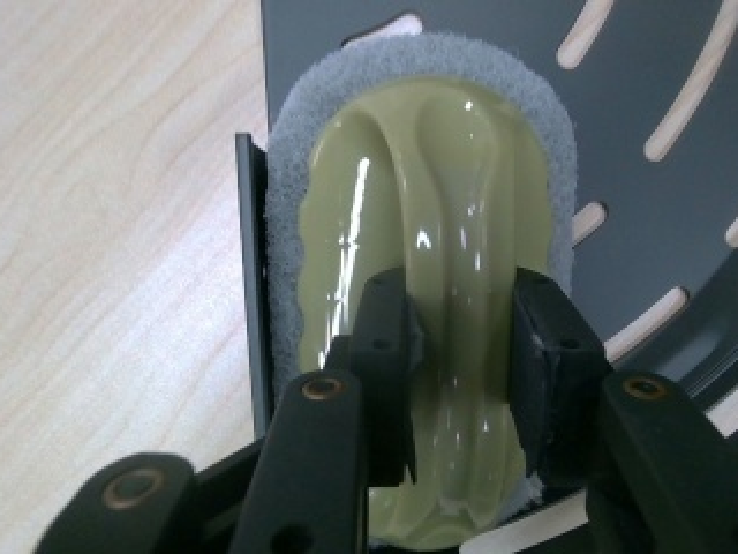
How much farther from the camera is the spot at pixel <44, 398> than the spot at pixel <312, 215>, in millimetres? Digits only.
56
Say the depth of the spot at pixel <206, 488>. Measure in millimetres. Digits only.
68
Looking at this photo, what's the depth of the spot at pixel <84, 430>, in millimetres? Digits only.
162
